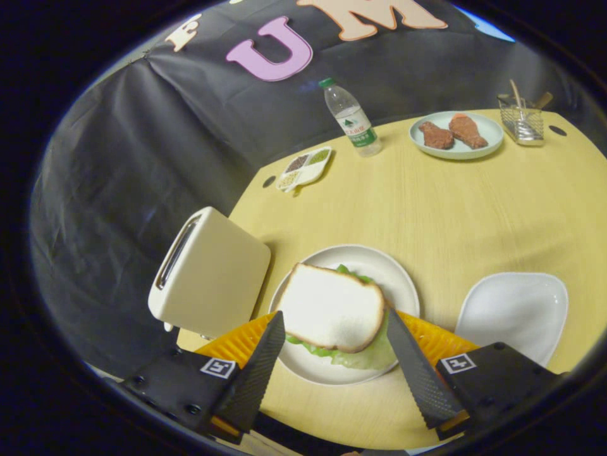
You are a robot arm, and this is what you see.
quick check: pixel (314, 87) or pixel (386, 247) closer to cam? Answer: I'd say pixel (386, 247).
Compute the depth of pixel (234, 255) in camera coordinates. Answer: 31.9 centimeters.
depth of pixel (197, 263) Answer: Maybe 26.4 centimeters.
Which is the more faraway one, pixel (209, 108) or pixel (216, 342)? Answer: Pixel (209, 108) is further.
